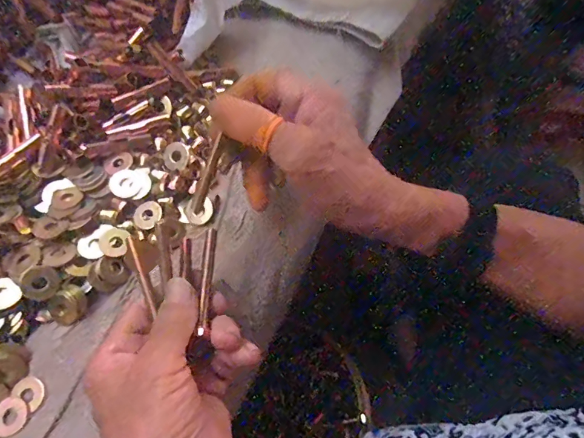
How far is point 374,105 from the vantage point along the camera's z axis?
0.352 metres

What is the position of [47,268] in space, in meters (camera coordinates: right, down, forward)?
(-0.155, 0.031, 0.265)

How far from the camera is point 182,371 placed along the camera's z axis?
20.2 cm

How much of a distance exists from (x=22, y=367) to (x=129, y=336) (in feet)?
0.286

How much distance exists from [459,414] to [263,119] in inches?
10.30

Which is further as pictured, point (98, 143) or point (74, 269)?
point (98, 143)

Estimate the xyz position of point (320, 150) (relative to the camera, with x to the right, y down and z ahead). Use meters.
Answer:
(0.015, -0.036, 0.214)

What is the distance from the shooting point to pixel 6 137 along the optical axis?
11.80 inches

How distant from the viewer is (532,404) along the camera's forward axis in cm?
28.2

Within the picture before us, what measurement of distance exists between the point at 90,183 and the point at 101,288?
0.076 metres

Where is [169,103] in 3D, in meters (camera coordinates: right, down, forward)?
(-0.097, -0.091, 0.327)

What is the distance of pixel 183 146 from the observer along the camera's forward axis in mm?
308

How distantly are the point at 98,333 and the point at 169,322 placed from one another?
0.243ft

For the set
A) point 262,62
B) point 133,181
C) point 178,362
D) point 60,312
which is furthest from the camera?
point 262,62

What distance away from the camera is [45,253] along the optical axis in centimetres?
27.0

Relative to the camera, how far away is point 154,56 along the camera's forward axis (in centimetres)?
32.1

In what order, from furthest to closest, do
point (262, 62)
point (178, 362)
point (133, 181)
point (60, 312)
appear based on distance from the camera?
point (262, 62), point (133, 181), point (60, 312), point (178, 362)

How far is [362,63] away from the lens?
33.9 centimetres

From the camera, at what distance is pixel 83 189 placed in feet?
0.955

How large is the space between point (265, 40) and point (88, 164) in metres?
0.177

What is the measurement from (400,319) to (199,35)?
28.2 centimetres

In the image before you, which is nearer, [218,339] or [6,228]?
[218,339]
